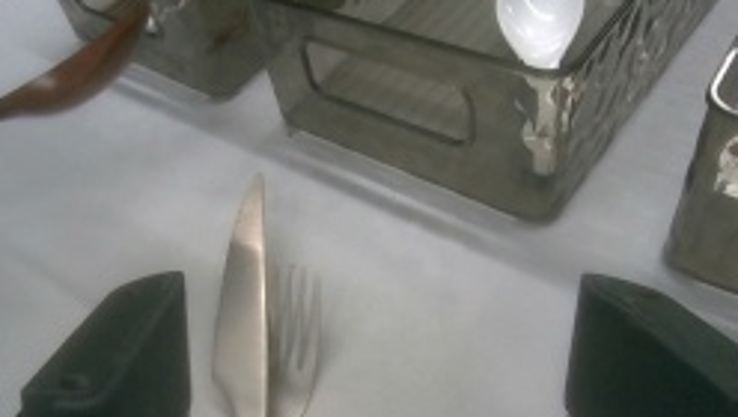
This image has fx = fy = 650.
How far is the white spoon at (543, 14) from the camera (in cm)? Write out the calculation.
Physical size ≈ 4.0 cm
Opposite edges: (498, 14), (581, 14)
Size in the image = 581 - 498 = 83 px
Depth = focal length × physical size / size in the image = 650 × 4.0 / 83 = 31.3 cm
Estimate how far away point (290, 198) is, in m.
0.306
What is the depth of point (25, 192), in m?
0.346
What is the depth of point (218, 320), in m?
0.250
